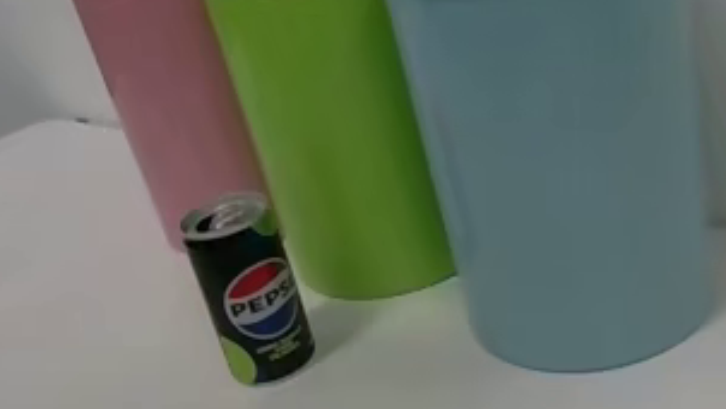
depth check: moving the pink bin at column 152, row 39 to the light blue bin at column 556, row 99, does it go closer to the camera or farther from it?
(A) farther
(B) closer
B
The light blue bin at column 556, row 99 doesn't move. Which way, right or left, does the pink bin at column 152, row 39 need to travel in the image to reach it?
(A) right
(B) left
A
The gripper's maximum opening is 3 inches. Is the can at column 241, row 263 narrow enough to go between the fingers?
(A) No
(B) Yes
B
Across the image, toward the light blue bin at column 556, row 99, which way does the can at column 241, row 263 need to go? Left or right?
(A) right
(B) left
A
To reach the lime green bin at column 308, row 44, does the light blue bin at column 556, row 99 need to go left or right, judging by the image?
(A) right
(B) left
B
